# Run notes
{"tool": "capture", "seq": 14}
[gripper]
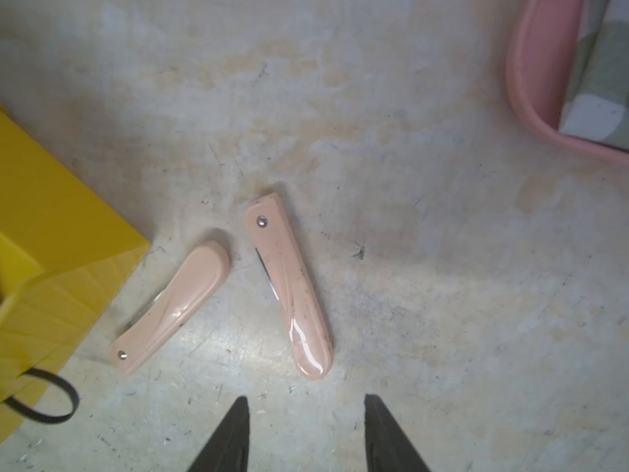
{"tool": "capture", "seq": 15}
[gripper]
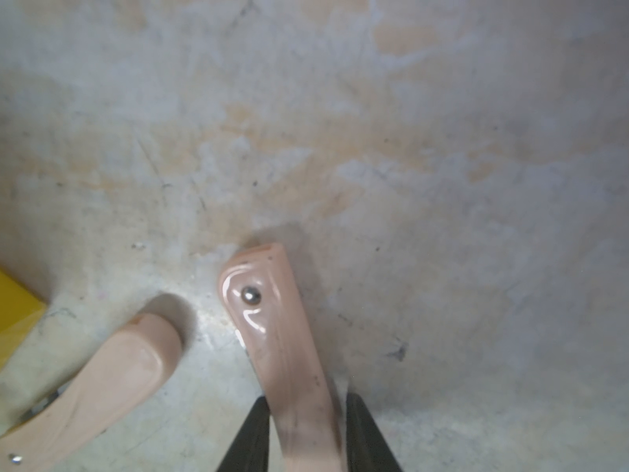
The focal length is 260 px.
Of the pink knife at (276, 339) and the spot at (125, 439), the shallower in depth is the pink knife at (276, 339).
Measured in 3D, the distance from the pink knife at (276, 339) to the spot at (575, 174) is 93 mm.
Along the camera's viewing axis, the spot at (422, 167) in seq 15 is 74 mm out.
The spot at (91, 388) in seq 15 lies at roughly 88 mm from the camera.
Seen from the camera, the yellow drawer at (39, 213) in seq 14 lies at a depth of 111 mm.
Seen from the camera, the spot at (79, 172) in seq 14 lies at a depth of 149 mm.
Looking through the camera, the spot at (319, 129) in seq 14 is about 140 mm away.
